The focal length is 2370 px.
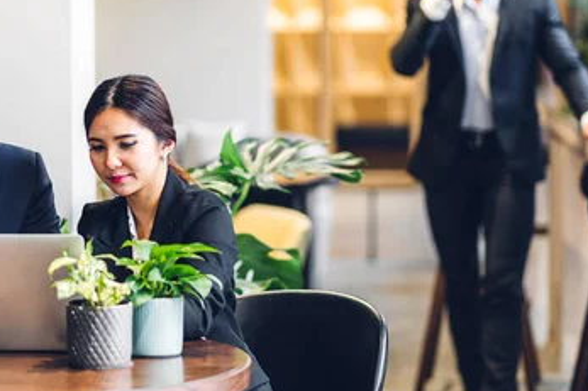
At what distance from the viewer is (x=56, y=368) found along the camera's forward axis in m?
4.10

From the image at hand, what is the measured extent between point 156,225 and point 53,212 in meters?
0.41

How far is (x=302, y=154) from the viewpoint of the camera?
7376mm

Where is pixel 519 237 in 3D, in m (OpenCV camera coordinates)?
(0.77, 0.14, 8.05)

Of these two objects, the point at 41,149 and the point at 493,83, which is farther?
the point at 493,83

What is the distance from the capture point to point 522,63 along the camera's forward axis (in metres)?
8.05

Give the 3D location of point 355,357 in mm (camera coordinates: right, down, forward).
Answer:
(125, 332, 4838)

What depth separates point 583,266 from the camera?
1496cm

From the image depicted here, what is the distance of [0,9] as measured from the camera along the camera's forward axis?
568cm

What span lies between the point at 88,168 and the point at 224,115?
6.53 meters

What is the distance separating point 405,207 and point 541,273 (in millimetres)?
6321

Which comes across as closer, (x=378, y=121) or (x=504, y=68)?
(x=504, y=68)

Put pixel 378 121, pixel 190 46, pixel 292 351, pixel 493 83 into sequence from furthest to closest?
pixel 378 121
pixel 190 46
pixel 493 83
pixel 292 351

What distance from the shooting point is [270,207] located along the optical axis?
29.7ft

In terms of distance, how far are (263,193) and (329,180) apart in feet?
1.83

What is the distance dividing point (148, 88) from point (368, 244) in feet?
39.5

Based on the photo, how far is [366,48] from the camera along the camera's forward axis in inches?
834

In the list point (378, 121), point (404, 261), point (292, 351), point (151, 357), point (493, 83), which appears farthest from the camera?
point (378, 121)

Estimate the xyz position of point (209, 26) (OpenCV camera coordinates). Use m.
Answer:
(-0.44, -0.89, 12.41)

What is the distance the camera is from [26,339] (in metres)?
4.28

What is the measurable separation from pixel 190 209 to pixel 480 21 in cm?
353

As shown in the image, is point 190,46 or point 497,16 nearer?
point 497,16

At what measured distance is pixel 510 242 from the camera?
8.02 metres
